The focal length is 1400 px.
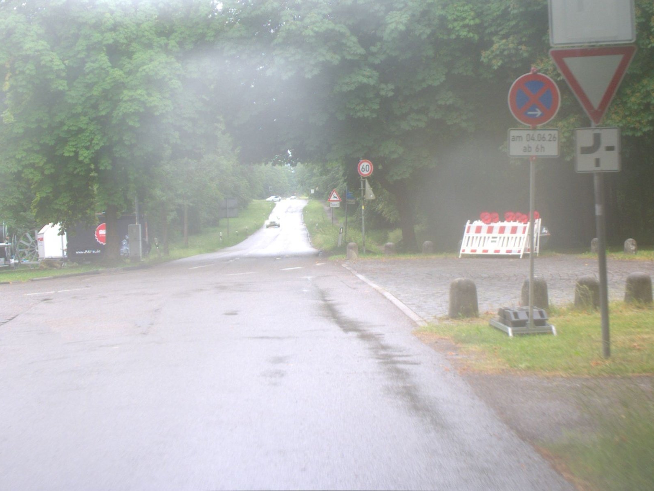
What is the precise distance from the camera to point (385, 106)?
49648mm

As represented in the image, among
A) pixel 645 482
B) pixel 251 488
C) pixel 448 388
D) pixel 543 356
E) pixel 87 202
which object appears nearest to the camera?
pixel 645 482

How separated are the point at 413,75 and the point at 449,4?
293 centimetres

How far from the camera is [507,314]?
1842 centimetres

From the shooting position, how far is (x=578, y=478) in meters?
8.09

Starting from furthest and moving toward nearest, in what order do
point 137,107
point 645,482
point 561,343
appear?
1. point 137,107
2. point 561,343
3. point 645,482

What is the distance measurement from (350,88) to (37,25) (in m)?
11.8

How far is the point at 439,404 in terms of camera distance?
36.0 ft

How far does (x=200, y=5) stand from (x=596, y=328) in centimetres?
4169

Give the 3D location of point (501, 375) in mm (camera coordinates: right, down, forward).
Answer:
(1604, 1185, 12876)

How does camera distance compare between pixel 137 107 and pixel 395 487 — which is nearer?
pixel 395 487

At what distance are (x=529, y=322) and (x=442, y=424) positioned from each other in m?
6.21

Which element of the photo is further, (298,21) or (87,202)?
(87,202)

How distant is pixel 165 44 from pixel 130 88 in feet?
8.55

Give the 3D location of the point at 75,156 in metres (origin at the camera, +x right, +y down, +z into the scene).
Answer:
(-9.55, -3.36, 53.16)

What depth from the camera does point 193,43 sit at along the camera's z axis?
54092mm

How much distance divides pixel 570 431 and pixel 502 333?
282 inches

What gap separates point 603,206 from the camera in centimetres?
6113

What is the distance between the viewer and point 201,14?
54.1 m

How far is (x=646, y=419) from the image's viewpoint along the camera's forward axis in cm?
767

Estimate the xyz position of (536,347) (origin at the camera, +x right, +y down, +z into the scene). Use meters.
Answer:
(2.19, 1.06, 14.70)

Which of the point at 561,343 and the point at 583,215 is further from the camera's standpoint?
the point at 583,215

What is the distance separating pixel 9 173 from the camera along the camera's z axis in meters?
51.2
